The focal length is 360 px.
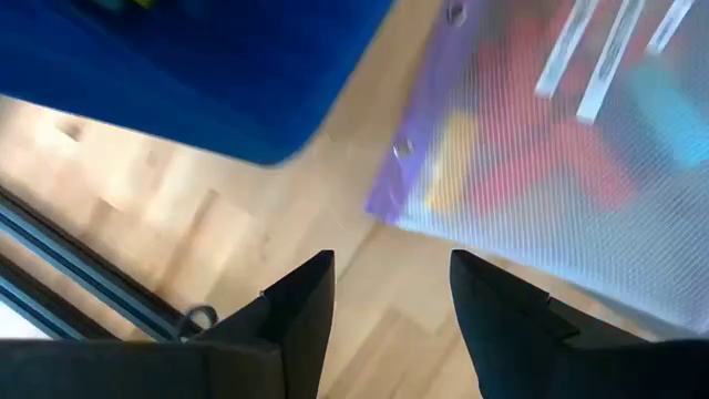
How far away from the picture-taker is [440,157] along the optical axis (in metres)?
0.282

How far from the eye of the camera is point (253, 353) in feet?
0.149

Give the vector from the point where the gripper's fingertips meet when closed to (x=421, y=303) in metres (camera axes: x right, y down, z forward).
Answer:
(0.041, 0.060, 0.178)

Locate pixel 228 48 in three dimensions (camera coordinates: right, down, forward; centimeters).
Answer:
(-10.3, -12.5, 28.6)

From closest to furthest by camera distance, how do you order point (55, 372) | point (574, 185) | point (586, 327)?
1. point (55, 372)
2. point (586, 327)
3. point (574, 185)

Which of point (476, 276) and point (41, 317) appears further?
point (41, 317)

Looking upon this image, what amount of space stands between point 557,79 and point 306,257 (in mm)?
239

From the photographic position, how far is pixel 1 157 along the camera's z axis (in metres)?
0.327

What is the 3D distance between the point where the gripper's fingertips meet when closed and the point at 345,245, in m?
0.186

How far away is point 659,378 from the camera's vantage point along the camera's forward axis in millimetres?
41

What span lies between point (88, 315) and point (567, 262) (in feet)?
1.326

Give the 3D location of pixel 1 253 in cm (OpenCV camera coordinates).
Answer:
(-32.4, 4.4, 32.3)

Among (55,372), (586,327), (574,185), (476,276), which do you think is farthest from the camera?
(574,185)

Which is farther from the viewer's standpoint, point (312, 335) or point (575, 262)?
point (575, 262)

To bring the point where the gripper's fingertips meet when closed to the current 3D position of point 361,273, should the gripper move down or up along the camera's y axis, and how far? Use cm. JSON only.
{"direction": "down", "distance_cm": 3.7}

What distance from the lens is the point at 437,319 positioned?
286 millimetres

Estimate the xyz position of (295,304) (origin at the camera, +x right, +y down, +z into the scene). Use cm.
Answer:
(-1.2, 1.9, 6.9)

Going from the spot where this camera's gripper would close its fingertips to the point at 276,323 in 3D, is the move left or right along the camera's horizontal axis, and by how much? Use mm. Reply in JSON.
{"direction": "left", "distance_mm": 24}

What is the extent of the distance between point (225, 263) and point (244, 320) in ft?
0.861

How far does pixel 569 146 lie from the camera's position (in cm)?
26.8

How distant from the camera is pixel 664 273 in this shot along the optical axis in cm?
26.3

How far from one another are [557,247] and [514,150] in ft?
0.267

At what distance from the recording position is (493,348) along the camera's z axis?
79mm

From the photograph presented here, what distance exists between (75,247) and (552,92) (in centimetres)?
41.9

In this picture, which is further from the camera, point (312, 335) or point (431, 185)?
point (431, 185)

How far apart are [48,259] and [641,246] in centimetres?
49.1

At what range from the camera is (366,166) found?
0.950 ft
